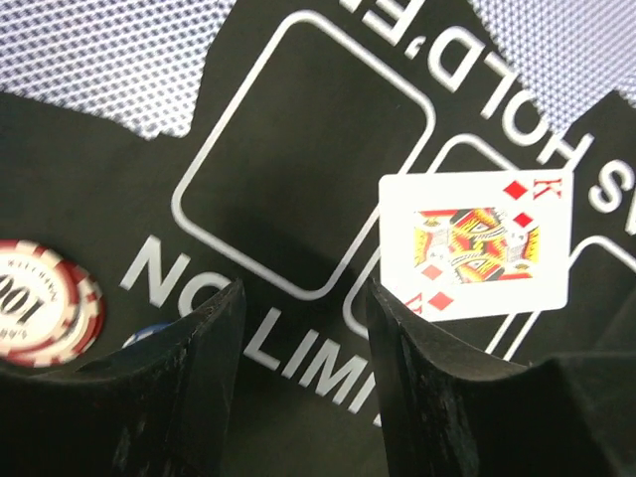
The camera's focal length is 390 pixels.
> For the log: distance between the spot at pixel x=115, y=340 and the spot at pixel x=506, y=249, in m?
~0.16 m.
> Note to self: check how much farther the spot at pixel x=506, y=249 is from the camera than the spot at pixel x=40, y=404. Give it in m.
~0.12 m.
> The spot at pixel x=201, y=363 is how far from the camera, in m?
~0.10 m.
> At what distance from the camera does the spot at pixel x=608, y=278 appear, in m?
~0.18 m.
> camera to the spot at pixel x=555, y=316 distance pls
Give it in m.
~0.18 m.
